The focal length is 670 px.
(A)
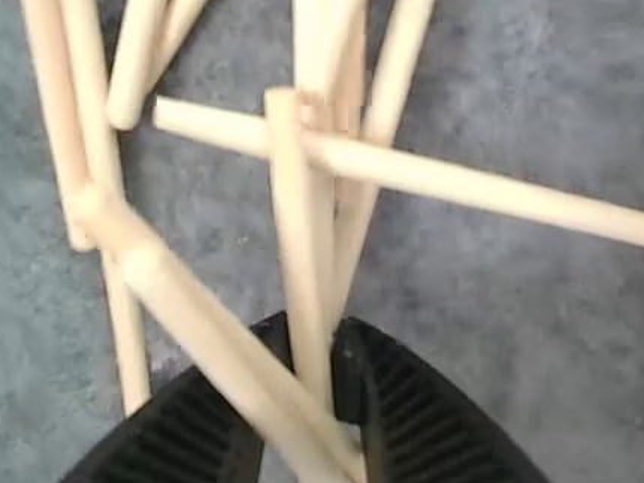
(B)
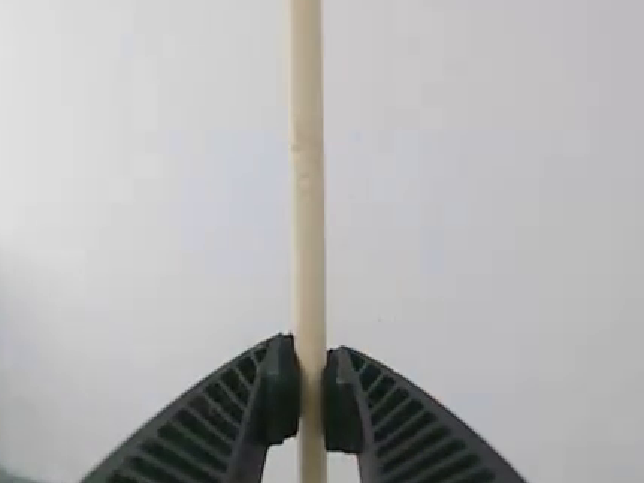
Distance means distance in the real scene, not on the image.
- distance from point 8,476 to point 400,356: 34.1cm.
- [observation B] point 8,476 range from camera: 54.6cm.
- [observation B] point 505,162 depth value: 35.8cm.
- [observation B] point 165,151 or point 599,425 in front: Point 599,425.
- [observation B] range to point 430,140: 37.2cm.
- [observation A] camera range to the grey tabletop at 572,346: 14.6cm.
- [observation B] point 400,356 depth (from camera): 40.8cm.
